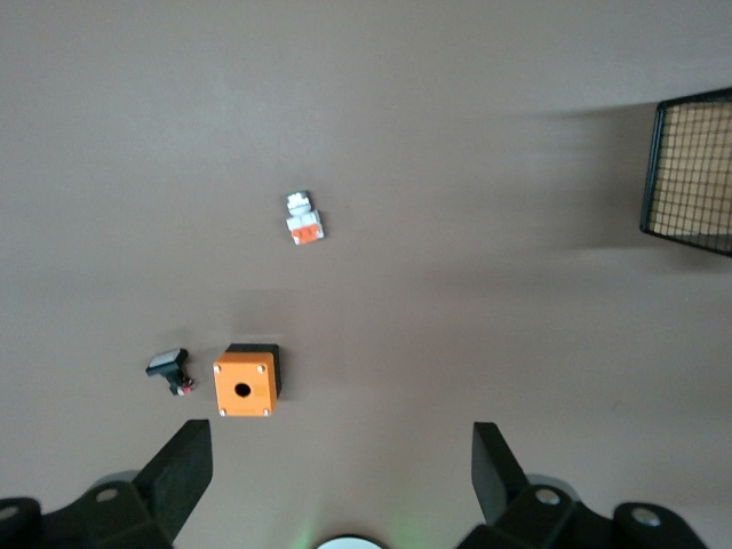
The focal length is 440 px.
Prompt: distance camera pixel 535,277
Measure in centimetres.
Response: 59.0 centimetres

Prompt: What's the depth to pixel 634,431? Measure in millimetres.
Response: 648 millimetres

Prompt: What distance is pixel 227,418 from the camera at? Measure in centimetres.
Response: 66.5 centimetres

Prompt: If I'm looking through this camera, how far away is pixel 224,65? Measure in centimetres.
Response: 53.1 centimetres

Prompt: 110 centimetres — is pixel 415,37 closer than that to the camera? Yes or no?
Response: Yes

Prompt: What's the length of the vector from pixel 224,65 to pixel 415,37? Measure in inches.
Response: 9.1 inches

